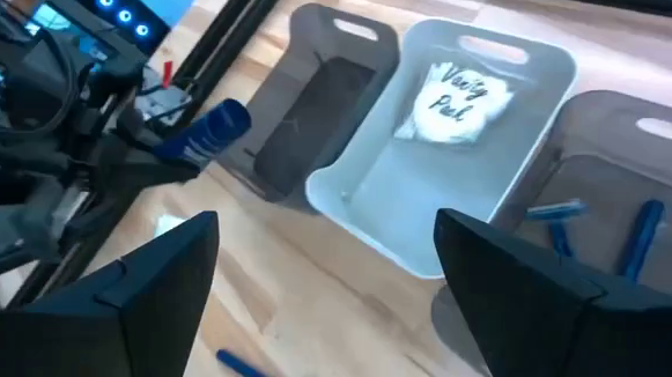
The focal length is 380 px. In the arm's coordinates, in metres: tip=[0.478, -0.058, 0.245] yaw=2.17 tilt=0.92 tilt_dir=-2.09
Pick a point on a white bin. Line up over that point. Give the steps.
White bin: pixel (475, 180)
Where the gripper would land: (468, 303)
Offset right in the picture ≈ 0.025 m
Offset up in the picture ≈ 0.102 m
Picture right, in the arm's axes = (cos(yaw), sin(yaw)) = (cos(2.17), sin(2.17)) = (-0.564, 0.826)
Picture up, in the arm's axes = (-sin(yaw), cos(yaw)) = (-0.826, -0.564)
Move = offset right · picture right + offset up · picture up = 0.025 · (-0.564, 0.826) + 0.102 · (-0.826, -0.564) = (-0.098, -0.037) m
Goal = tip + move = (0.478, -0.058) + (-0.098, -0.037) = (0.380, -0.095) m
Distance to move = √((-0.098)² + (-0.037)²) = 0.105 m
Already lined up (within 0.02 m)? 0.105 ≥ 0.02, so no
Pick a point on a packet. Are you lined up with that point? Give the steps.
Packet: pixel (447, 104)
Where the gripper would land: (468, 303)
Offset right in the picture ≈ 0.016 m (measured parallel to the ground, though from here the point appears left of the landing spot)
Offset up in the picture ≈ 0.163 m
Picture right, in the arm's axes = (cos(yaw), sin(yaw)) = (cos(2.17), sin(2.17)) = (-0.564, 0.826)
Picture up, in the arm's axes = (-sin(yaw), cos(yaw)) = (-0.826, -0.564)
Move = offset right · picture right + offset up · picture up = 0.016 · (-0.564, 0.826) + 0.163 · (-0.826, -0.564) = (-0.144, -0.079) m
Goal = tip + move = (0.478, -0.058) + (-0.144, -0.079) = (0.334, -0.137) m
Distance to move = √((-0.144)² + (-0.079)²) = 0.164 m
Lined up (within 0.02 m)? 0.164 ≥ 0.02, so no
